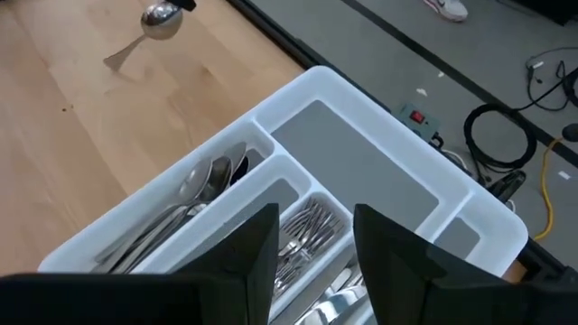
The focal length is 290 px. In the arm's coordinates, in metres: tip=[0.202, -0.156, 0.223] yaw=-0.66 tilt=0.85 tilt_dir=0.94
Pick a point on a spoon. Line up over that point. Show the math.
Spoon: pixel (161, 18)
Where the gripper would land: (307, 278)
Offset right in the image ≈ -0.167 m
Offset up in the image ≈ 0.275 m
Image right, in the arm's axes = (cos(yaw), sin(yaw)) = (cos(-0.66), sin(-0.66)) = (0.790, -0.613)
Image up, in the arm's axes = (-sin(yaw), cos(yaw)) = (0.613, 0.790)
Move = offset right × image right + offset up × image up = -0.167 × (0.790, -0.613) + 0.275 × (0.613, 0.790) = (0.037, 0.320) m
Target = tip + move = (0.202, -0.156) + (0.037, 0.320) = (0.239, 0.164) m
Distance to move = √(0.037² + 0.320²) = 0.322 m
Lined up before the move (within 0.02 m)? 0.322 ≥ 0.02, so no
